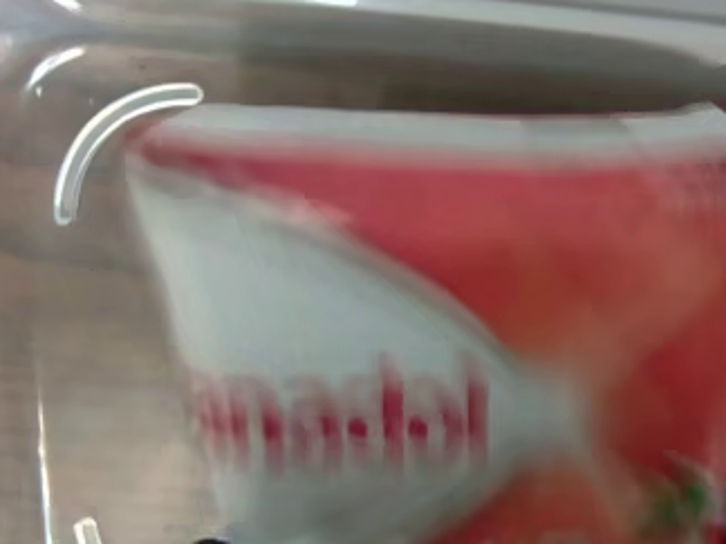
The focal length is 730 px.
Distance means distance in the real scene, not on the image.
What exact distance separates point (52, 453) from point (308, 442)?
3.35 inches

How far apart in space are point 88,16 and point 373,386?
79 mm

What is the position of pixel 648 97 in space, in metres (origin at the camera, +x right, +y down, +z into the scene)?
(0.043, -0.026, 0.106)

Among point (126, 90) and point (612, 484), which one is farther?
point (126, 90)

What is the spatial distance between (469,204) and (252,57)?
60mm

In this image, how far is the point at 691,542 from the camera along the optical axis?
7.3 centimetres

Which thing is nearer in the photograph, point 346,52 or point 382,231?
point 382,231

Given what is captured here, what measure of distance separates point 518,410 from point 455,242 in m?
0.018

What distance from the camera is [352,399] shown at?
0.069m

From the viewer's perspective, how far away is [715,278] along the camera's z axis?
2.64 inches

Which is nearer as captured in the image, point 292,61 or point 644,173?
point 644,173

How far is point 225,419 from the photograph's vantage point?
0.070 meters

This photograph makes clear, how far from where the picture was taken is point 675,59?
104 mm

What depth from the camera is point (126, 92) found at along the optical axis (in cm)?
11.7

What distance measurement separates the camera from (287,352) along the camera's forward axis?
6.8 centimetres

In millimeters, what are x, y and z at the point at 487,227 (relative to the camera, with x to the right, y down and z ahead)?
(11, -4, 66)

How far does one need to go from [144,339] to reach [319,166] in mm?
73

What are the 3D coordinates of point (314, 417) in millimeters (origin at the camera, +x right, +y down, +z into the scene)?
(-4, 14, 69)

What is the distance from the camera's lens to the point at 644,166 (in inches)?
2.63

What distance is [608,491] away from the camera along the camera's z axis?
0.071 meters

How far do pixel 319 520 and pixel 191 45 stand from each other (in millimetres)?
75
